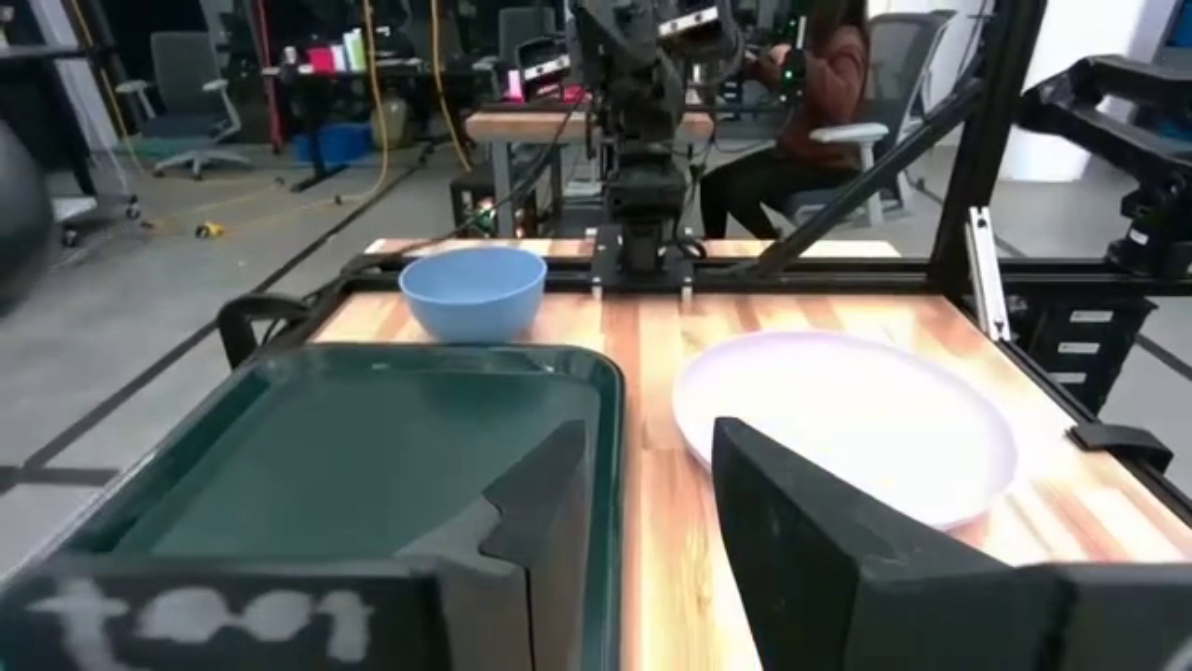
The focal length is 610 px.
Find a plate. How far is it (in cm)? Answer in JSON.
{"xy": [876, 412], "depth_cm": 51.7}
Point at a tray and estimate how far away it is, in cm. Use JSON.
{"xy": [345, 431], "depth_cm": 50.2}
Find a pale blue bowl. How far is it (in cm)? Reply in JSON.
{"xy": [460, 308], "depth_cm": 56.5}
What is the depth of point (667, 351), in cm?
61.6
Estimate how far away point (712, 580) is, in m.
0.369
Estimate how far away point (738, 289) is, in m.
0.734
